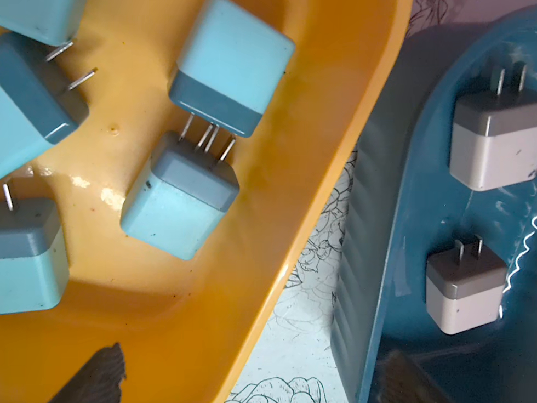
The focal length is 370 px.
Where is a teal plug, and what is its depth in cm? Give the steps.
Position in the image: (3, 240)
Edge pixels: (0, 202), (11, 312)
Size in the image = √((11 - 0)² + (312 - 202)²) = 111 px
Physical size ≈ 5.0 cm
Depth = focal length · physical size / size in the image = 370 · 5.0 / 111 = 16.7 cm
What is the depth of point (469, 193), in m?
0.237
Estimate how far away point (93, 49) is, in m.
0.166
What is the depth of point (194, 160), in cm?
16.7
